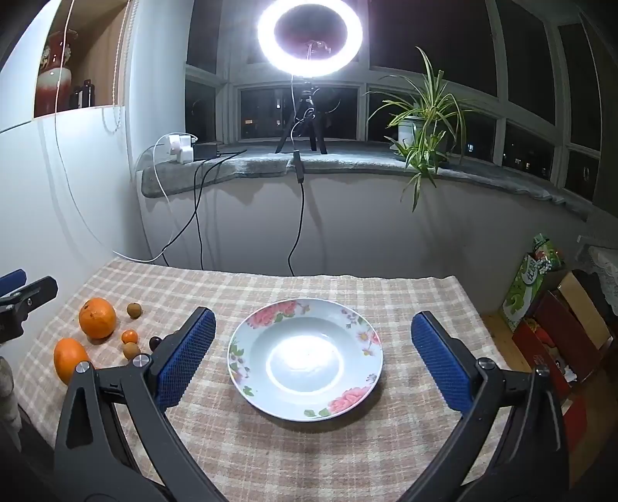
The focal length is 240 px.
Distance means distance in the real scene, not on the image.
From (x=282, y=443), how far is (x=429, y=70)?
0.71m

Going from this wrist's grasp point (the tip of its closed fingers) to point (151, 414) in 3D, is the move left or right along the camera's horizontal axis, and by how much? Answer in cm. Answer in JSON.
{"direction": "left", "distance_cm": 4.4}

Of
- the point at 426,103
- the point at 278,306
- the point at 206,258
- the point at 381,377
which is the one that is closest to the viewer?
the point at 381,377

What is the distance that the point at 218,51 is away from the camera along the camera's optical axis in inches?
34.53

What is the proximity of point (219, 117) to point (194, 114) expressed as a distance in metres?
0.18

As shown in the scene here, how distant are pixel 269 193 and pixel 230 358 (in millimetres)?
376

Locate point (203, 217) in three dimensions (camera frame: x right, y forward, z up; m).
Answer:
(-0.275, 0.561, 0.068)

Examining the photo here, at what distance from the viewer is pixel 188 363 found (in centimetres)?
7.7

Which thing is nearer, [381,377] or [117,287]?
[381,377]

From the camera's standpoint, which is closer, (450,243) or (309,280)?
(309,280)

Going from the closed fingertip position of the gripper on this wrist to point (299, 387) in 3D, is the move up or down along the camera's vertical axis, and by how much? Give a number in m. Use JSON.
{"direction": "down", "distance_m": 0.123}

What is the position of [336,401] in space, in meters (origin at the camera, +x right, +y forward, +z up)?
(0.025, 0.200, -0.157)

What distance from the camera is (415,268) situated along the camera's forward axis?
0.58m

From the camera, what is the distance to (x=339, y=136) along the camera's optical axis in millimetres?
1155

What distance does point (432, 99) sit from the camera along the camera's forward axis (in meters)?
0.45

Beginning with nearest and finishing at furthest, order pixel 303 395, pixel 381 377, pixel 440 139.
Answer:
pixel 303 395, pixel 381 377, pixel 440 139

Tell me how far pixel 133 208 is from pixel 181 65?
55.7cm

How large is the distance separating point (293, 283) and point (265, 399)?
0.768 feet

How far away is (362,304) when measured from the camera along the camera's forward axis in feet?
1.20

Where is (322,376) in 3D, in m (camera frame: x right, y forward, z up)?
(0.013, 0.245, -0.153)

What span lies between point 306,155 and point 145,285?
439 mm

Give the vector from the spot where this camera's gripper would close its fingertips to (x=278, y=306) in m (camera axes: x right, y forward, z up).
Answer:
(-0.046, 0.187, -0.049)

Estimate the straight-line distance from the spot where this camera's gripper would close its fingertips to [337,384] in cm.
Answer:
15.7

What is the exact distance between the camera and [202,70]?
2.439ft

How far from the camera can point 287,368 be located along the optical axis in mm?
254

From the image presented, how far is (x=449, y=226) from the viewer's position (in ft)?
1.71

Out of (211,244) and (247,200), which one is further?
(211,244)
